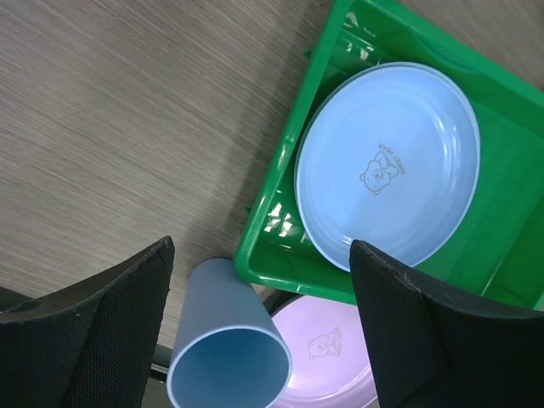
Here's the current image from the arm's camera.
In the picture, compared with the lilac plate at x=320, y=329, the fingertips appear higher.
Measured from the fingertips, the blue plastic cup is 7.1 inches away.
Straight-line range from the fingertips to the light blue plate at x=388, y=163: 9.3 inches.
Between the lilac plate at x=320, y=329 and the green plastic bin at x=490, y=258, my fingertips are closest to the lilac plate.
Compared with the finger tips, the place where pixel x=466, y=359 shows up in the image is lower.
